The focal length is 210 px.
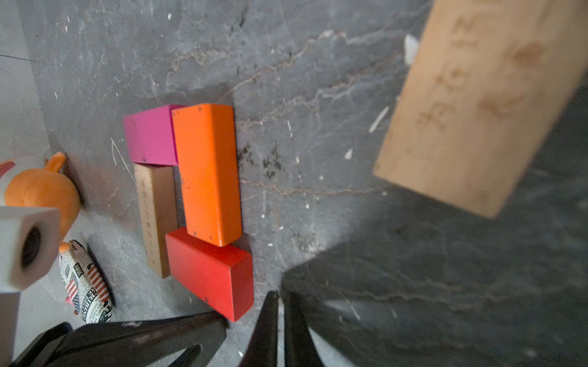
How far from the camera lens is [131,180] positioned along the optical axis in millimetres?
184

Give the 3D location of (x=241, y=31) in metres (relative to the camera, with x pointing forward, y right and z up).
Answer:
(0.086, -0.017, 0.059)

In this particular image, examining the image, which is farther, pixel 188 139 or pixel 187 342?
pixel 187 342

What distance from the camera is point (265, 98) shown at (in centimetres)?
8.5

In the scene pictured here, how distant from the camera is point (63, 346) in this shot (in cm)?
10.7

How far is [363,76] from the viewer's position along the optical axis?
0.207ft

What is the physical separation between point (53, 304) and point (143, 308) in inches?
18.69

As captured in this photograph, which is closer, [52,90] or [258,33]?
[258,33]

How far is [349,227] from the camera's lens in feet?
0.244

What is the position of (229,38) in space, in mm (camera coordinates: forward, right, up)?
(90, -23, 59)

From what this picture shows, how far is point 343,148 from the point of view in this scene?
2.77 inches

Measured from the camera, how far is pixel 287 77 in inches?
3.06

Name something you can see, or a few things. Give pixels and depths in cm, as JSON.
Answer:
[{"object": "magenta block", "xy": [150, 137], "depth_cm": 11.7}, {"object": "orange block", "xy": [206, 171], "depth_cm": 9.3}]

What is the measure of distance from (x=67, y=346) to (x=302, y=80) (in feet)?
0.552

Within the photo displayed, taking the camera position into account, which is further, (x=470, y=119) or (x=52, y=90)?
(x=52, y=90)

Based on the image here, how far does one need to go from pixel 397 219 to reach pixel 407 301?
0.086ft

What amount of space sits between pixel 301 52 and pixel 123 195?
8.47 inches

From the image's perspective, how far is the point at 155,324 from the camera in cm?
11.8
